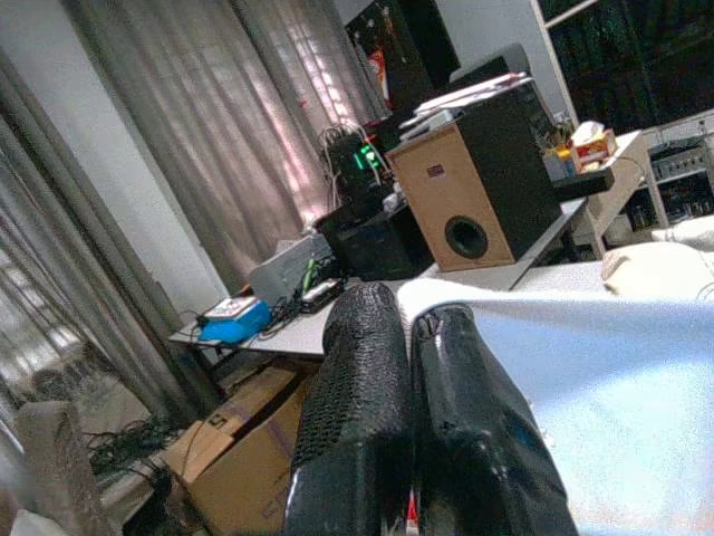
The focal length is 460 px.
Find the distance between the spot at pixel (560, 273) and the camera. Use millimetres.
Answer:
845mm
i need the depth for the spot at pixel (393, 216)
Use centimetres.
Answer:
111.8cm
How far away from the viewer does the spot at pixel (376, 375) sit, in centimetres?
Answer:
6.6cm
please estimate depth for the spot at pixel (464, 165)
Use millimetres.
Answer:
922mm
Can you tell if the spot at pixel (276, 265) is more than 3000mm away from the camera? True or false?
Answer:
false
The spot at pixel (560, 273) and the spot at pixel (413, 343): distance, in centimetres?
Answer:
84.9cm
